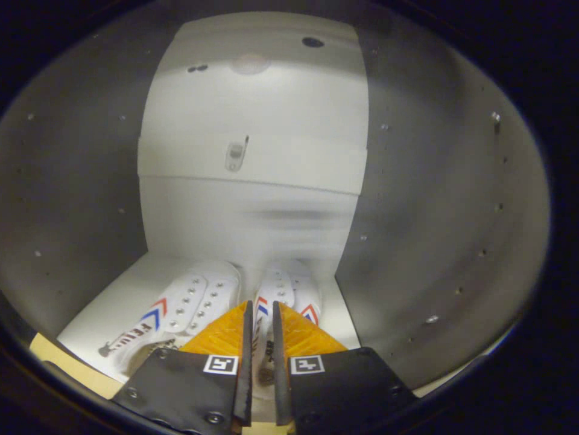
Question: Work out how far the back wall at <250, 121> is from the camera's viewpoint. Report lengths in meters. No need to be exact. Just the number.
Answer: 0.23

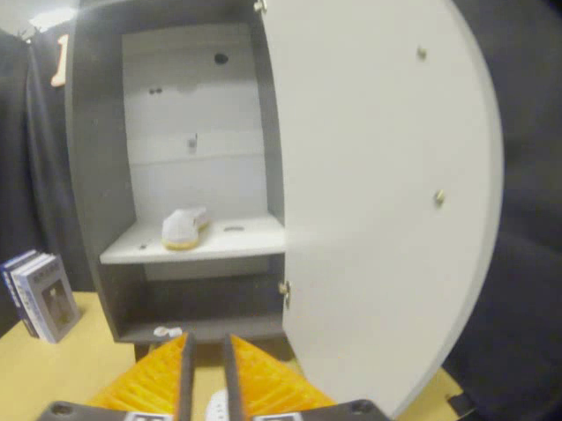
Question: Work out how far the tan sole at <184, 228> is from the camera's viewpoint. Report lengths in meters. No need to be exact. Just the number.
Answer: 0.47

